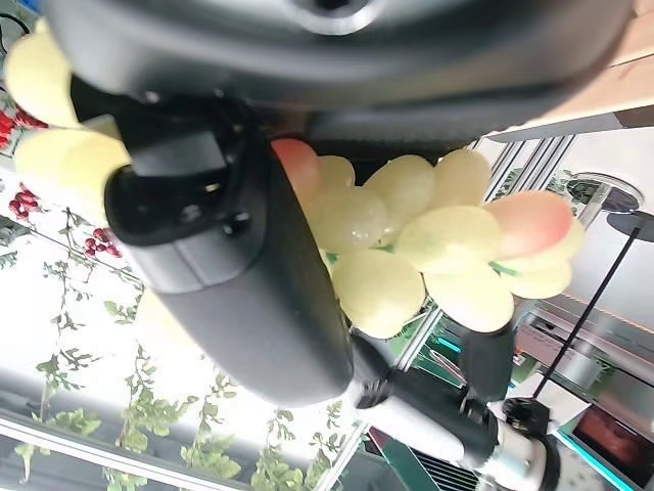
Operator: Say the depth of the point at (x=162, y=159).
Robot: In this image, the depth of the point at (x=162, y=159) is roughly 0.054 m.
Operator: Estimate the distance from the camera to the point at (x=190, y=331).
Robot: In this image, the depth of the point at (x=190, y=331) is roughly 0.066 m.
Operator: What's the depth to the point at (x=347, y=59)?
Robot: The range from the camera to the point at (x=347, y=59) is 0.049 m.
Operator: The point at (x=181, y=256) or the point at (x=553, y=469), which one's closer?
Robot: Of the two, the point at (x=553, y=469) and the point at (x=181, y=256), the one nearest the camera is the point at (x=181, y=256).
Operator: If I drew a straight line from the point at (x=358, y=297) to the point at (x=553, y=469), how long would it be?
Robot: The 3D distance between the point at (x=358, y=297) and the point at (x=553, y=469) comes to 0.379 m.
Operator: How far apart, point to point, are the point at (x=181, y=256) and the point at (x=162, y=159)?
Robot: The segment joining the point at (x=181, y=256) and the point at (x=162, y=159) has a length of 0.017 m.
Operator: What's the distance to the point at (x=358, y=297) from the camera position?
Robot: The point at (x=358, y=297) is at a depth of 0.097 m.
